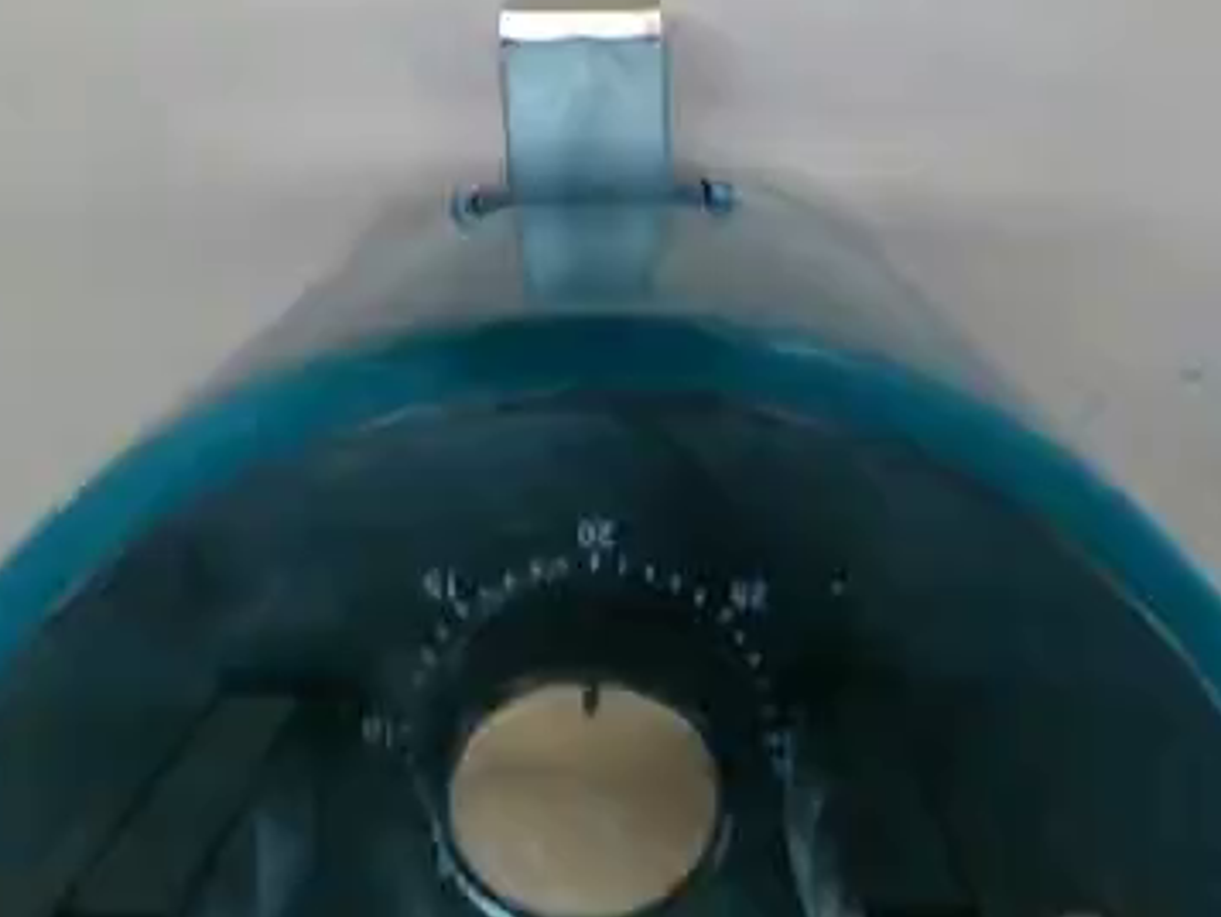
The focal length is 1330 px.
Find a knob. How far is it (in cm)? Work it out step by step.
Pixel: (583, 802)
Opposite edges: (449, 800), (719, 800)
Span in the image = 719 - 449 = 270 px
Actual span ≈ 3.1 cm
Depth = focal length * actual span / span in the image = 1330 * 3.1 / 270 = 15.3 cm
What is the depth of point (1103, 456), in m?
0.433
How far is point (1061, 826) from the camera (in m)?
0.173
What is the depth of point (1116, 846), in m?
0.173
